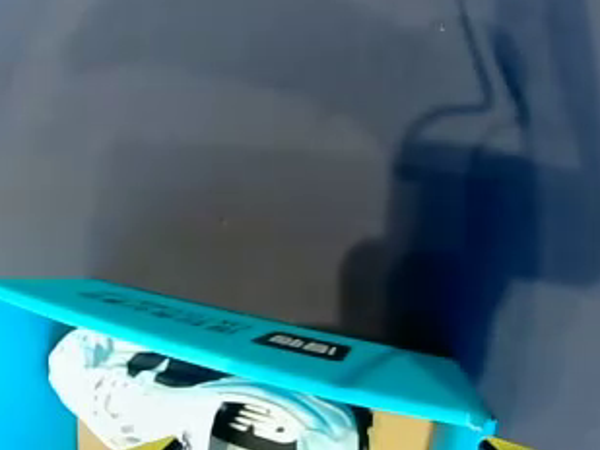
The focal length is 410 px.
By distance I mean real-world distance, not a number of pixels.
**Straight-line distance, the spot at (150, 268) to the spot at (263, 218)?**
12.0 cm or so.

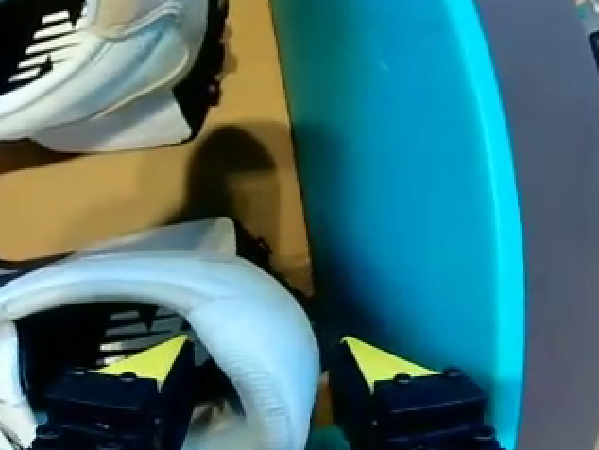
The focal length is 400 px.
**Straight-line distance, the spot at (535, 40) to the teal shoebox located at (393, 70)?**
25.3 cm or so.

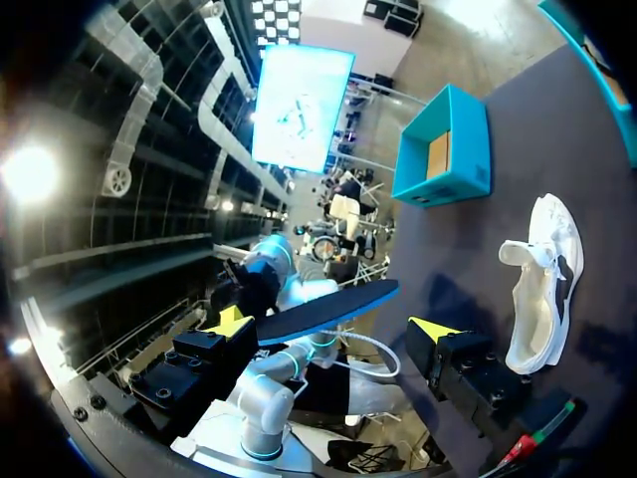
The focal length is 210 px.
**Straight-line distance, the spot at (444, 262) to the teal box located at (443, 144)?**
44.2 cm or so.

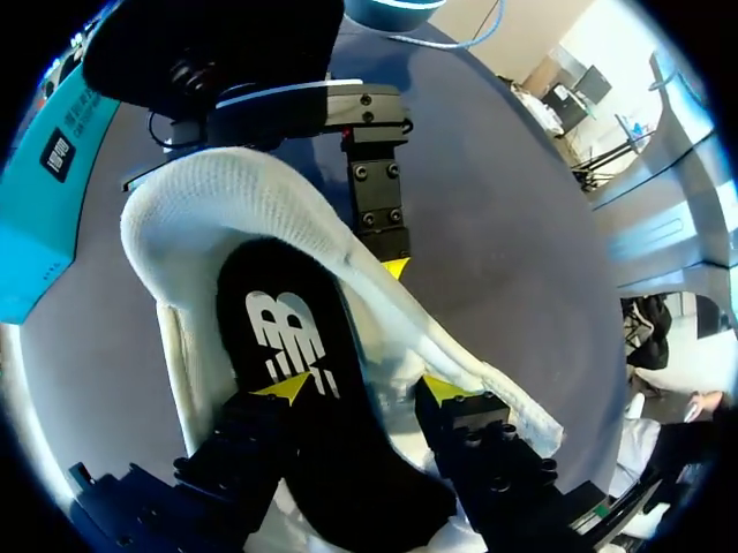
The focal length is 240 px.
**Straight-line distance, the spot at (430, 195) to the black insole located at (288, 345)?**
14.8 cm or so.

